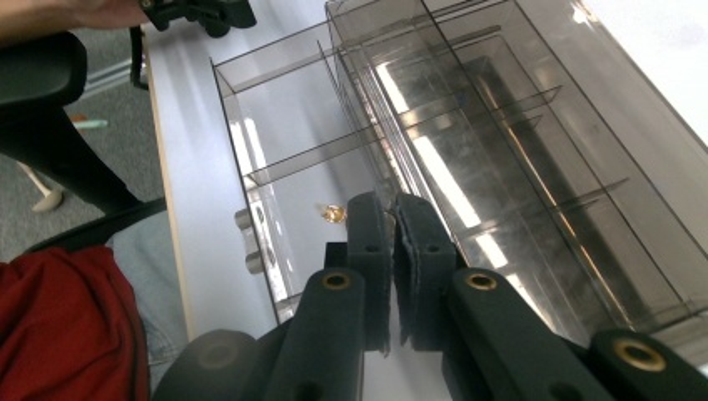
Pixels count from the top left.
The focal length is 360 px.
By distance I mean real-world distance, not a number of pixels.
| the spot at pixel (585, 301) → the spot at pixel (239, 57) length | 215 mm |
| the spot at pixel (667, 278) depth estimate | 213 mm |
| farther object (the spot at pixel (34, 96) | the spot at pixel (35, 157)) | the spot at pixel (35, 157) |
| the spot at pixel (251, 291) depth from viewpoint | 261 mm |
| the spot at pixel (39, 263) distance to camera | 358 mm |
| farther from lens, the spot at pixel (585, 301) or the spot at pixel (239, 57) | the spot at pixel (239, 57) |
